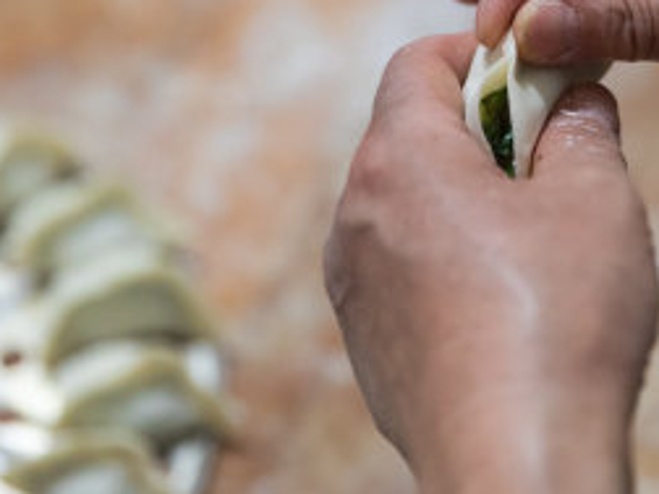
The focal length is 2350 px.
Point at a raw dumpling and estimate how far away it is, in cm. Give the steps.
Location: (77, 226)
Opposite edges: (3, 239), (173, 231)
Size in the image = sqrt((173 - 3)^2 + (239 - 231)^2) = 170 px
True size: about 5.7 cm
Depth = focal length * true size / size in the image = 2350 * 5.7 / 170 = 78.8 cm
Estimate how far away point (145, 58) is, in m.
0.873
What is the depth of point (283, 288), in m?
0.808
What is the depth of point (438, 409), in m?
0.537
